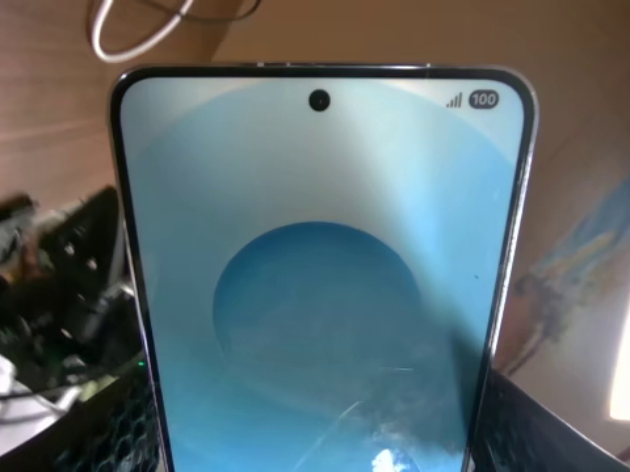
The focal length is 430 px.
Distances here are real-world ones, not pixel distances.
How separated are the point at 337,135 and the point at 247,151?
0.051ft

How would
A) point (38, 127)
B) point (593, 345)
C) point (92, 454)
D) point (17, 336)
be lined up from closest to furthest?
point (92, 454) → point (17, 336) → point (38, 127) → point (593, 345)

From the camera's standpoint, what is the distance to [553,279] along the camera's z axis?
2529mm

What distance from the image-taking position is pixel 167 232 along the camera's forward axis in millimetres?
77

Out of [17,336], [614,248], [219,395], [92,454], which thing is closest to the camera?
[92,454]

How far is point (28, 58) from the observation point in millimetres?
421

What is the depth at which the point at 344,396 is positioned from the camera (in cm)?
8.8

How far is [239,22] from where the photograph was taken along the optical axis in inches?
31.51

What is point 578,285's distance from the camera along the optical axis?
2504mm

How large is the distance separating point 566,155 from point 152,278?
869mm

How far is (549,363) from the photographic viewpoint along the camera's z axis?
2677mm

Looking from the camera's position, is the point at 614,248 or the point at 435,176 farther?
the point at 614,248

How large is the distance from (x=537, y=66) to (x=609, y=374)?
261.5 cm

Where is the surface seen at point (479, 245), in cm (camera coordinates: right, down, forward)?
(2.9, 0.2, 7.6)

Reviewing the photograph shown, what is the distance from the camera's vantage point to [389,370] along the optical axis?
85mm

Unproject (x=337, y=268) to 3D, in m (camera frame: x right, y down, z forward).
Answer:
(0.004, 0.006, 0.079)

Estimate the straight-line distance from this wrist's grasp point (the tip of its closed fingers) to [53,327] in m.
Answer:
0.430

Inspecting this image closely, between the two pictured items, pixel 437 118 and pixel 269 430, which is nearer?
pixel 437 118

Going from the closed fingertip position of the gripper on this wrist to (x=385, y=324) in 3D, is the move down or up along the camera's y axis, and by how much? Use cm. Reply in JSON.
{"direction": "up", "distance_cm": 1.7}

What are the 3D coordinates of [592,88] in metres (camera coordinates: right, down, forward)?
(0.475, -0.253, 0.719)

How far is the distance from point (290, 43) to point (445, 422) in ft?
2.666

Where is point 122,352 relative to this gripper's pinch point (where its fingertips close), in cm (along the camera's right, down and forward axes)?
(-19.2, 8.2, 32.9)

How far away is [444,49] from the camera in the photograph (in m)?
0.740

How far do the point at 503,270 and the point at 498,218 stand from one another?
0.010m

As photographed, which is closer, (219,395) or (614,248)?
(219,395)

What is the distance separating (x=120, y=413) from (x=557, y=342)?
3.049m

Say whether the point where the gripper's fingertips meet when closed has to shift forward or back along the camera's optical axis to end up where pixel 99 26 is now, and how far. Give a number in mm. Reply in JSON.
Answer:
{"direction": "forward", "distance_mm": 379}
